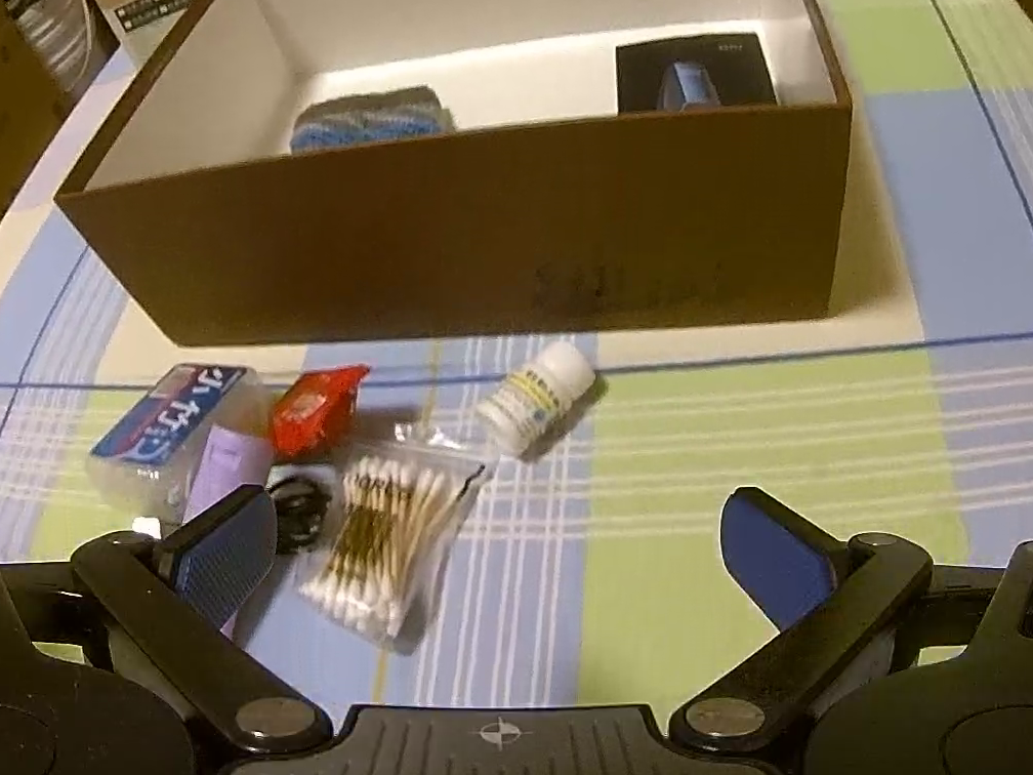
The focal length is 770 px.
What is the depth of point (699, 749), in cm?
5.5
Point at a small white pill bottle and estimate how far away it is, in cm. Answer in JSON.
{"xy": [538, 397], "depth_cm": 30.9}
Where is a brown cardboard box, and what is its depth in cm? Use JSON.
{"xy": [566, 211], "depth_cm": 28.5}
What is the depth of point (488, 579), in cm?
28.7
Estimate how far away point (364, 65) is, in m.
0.53
